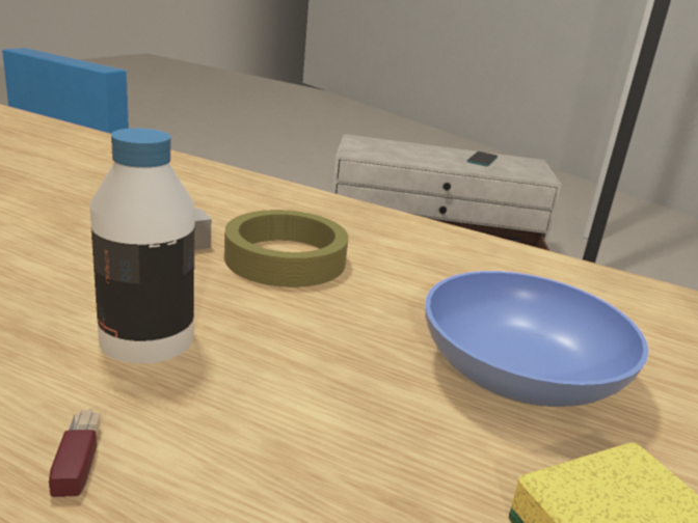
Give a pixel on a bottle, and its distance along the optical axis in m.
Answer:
(143, 251), 0.350 m

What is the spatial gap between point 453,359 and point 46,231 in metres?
0.348

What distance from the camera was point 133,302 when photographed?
0.362 m

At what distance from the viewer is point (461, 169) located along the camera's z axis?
214.1 centimetres

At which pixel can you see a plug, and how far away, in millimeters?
(75,456), 292 millimeters

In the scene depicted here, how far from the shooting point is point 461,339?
0.426 meters

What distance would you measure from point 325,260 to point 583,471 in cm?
24.8

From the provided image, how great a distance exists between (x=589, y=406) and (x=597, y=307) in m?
0.076

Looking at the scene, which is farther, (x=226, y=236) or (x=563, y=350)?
(x=226, y=236)

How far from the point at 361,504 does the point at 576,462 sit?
0.101 m

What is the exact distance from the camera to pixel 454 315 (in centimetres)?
43.6

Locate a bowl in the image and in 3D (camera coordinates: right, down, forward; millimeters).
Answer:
(534, 337), at (127, 52, 442)

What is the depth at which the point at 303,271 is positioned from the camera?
1.573 ft

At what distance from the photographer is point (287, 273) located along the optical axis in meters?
0.477

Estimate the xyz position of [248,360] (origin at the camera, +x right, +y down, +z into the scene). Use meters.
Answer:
(-0.060, 0.059, 0.392)

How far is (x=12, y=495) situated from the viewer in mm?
284

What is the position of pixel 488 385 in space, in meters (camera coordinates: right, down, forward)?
(0.077, 0.068, 0.356)

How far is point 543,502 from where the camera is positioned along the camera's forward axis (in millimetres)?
274
